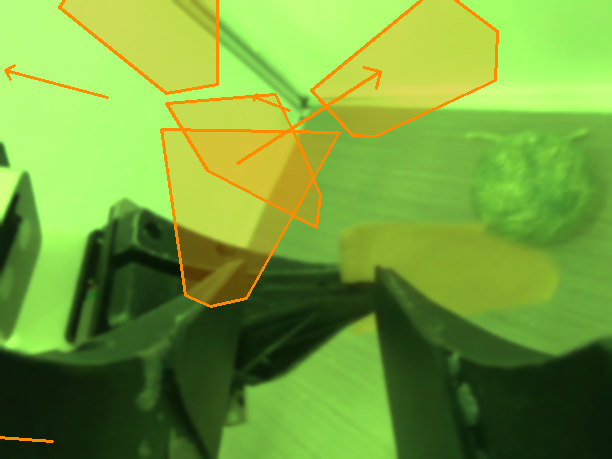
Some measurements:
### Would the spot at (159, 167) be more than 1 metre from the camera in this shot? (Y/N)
N

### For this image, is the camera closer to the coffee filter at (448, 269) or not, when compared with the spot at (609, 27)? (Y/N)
Y

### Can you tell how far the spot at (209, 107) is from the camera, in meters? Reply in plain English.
0.753 metres.

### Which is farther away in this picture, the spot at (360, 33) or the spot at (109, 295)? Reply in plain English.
Looks like the spot at (360, 33).

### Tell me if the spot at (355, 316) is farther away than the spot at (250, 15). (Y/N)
N

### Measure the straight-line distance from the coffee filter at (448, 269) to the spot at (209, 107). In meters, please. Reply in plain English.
Around 0.667 metres.

